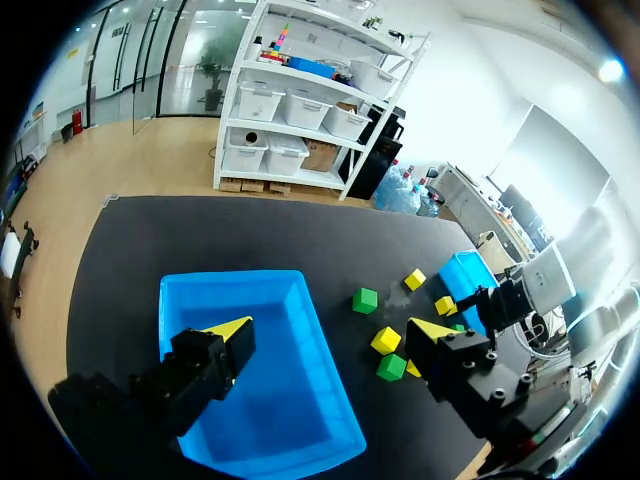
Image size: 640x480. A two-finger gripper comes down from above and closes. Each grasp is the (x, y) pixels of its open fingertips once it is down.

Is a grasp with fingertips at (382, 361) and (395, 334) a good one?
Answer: No

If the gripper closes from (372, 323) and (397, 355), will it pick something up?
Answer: Yes

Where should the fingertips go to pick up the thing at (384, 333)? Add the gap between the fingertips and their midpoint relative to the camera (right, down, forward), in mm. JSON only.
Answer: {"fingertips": [[370, 332], [394, 352]], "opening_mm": 54, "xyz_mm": [84, 156, 300]}

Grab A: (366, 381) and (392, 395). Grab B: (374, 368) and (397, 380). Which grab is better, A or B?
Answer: B

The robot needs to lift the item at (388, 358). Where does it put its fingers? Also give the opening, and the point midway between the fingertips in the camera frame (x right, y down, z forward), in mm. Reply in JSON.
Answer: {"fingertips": [[371, 355], [403, 381]], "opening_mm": 73, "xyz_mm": [89, 189, 271]}

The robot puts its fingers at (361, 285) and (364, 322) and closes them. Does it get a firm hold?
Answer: Yes

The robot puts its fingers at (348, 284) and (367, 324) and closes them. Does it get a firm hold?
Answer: Yes

